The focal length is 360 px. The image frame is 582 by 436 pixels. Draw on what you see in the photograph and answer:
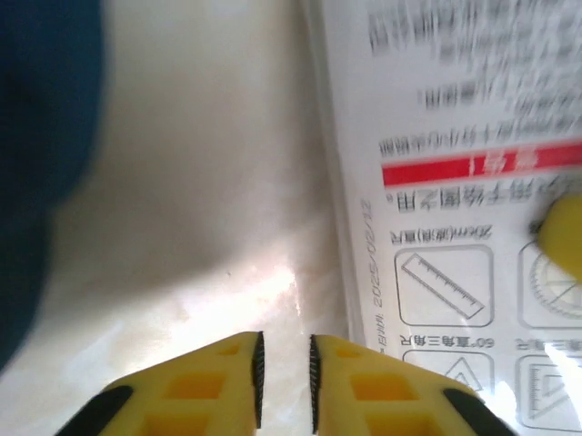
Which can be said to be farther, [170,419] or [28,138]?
[28,138]

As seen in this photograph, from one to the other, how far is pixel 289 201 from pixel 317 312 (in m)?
0.045

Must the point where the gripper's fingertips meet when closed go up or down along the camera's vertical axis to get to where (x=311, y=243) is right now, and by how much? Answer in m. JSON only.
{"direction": "up", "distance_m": 0.026}

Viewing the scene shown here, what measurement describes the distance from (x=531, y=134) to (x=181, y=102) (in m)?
0.088

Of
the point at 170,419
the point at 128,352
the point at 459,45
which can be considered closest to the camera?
the point at 170,419

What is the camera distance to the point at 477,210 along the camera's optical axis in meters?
0.092

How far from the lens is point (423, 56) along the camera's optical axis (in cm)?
8.5

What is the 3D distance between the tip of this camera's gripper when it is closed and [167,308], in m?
0.041

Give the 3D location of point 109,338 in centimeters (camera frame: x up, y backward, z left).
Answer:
(-3.5, -10.5, 5.2)

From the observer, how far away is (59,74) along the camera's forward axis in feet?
0.279

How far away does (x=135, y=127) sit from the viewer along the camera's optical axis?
0.094 meters

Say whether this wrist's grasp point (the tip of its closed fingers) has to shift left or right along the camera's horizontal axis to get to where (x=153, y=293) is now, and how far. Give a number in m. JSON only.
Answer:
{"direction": "left", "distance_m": 0.040}

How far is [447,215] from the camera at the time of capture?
0.095 metres

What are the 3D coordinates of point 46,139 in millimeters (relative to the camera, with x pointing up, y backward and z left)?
(20, -87, 59)

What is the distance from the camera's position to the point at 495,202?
9.0 centimetres

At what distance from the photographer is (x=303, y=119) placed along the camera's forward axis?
11.2 cm

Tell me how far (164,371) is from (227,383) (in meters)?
0.013

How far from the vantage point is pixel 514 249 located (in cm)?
9.3

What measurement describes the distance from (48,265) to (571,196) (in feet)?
0.431

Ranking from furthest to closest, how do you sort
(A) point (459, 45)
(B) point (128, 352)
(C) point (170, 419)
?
(B) point (128, 352), (A) point (459, 45), (C) point (170, 419)

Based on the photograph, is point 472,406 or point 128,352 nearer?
point 472,406

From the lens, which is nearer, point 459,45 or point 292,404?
point 459,45

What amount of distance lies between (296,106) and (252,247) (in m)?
0.046

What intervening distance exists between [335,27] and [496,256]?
0.074 meters

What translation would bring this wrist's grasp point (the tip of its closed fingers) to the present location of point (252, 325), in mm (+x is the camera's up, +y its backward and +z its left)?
(-2, -30, 12)

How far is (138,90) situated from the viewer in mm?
92

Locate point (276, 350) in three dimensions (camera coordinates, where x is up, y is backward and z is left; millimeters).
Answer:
(-47, -130, 3)
